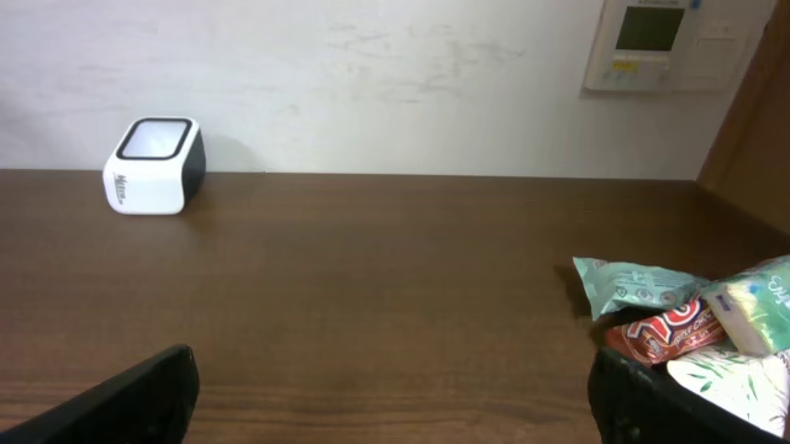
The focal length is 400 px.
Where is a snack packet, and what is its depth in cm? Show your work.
Position in the image: (668, 334)
Endpoints: (658, 316), (672, 358)
Span in the image = √((672 − 658)² + (358 − 316)²) = 44 px
Real span ≈ 3.0 cm
Distance from the camera = focal length × real span ÷ span in the image = 400 × 3.0 ÷ 44 = 27.3 cm
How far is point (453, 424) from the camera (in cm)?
26.6
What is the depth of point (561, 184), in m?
0.63
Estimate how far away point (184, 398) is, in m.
0.09
